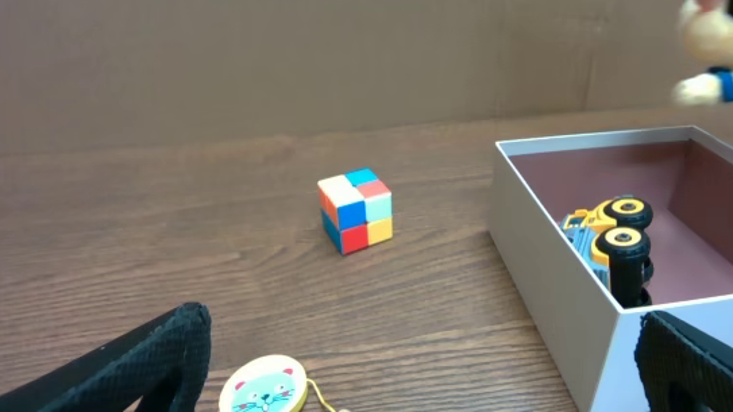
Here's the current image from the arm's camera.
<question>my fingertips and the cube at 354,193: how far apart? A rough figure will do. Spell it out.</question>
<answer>Twenty-eight centimetres</answer>
